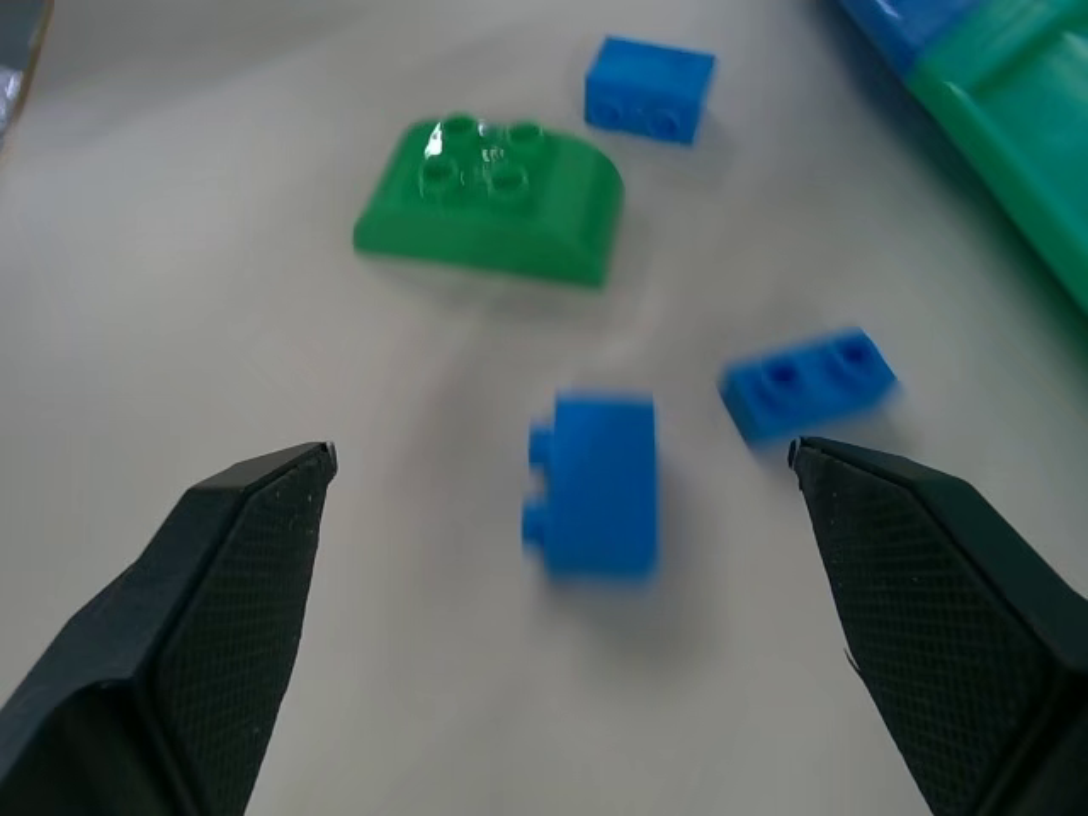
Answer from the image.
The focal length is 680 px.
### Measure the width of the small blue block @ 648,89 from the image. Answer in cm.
3.0 cm

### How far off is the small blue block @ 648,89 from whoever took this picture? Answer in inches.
6.6 in

